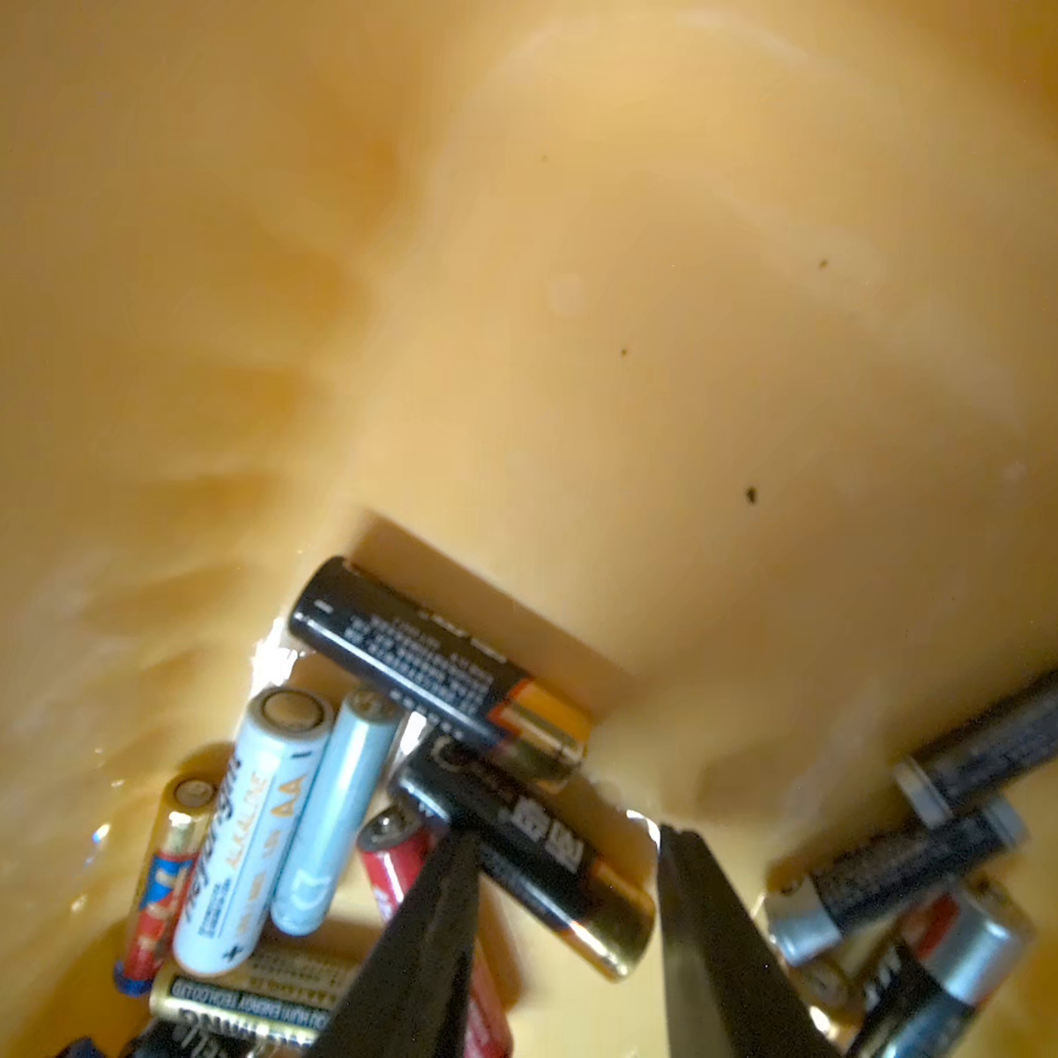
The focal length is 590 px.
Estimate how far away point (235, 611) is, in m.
0.101
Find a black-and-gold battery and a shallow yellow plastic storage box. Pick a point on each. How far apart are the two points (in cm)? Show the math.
Black-and-gold battery: pixel (541, 861), depth ≈ 9.7 cm
Shallow yellow plastic storage box: pixel (859, 339), depth ≈ 8.6 cm
Difference in the image plane ≈ 8.9 cm
Depth difference = 9.7 - 8.6 = 1.1 cm
Straight-line distance = √(difference in the image plane² + depth difference²) = √(8.9² + 1.1²) = 9.0 cm
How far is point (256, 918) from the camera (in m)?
0.106
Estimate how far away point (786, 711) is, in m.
0.097
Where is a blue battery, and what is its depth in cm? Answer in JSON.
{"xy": [365, 729], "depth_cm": 9.7}
